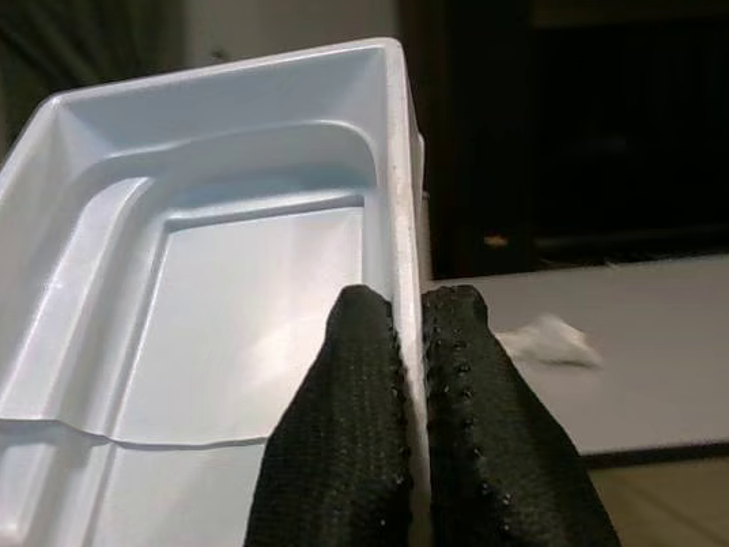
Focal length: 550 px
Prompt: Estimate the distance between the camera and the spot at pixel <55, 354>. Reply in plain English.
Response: From where the picture was taken, the spot at pixel <55, 354> is about 120 millimeters away.

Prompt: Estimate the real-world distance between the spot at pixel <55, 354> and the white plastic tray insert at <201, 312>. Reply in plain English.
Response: Straight-line distance, the spot at pixel <55, 354> to the white plastic tray insert at <201, 312>: 32 millimeters.

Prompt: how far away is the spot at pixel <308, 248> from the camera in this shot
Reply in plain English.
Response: The camera is separated from the spot at pixel <308, 248> by 139 millimeters.

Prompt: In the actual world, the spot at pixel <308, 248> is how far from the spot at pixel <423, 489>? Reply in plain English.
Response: The distance separating the spot at pixel <308, 248> and the spot at pixel <423, 489> is roughly 79 millimeters.

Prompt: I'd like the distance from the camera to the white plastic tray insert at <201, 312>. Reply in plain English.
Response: Judging by eye, the white plastic tray insert at <201, 312> is 135 millimeters from the camera.

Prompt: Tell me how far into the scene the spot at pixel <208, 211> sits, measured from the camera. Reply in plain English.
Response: The range from the camera to the spot at pixel <208, 211> is 152 millimeters.

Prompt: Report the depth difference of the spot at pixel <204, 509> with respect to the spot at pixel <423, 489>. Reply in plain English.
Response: Along the optical axis, the spot at pixel <204, 509> lies beyond the spot at pixel <423, 489> by 35 millimeters.

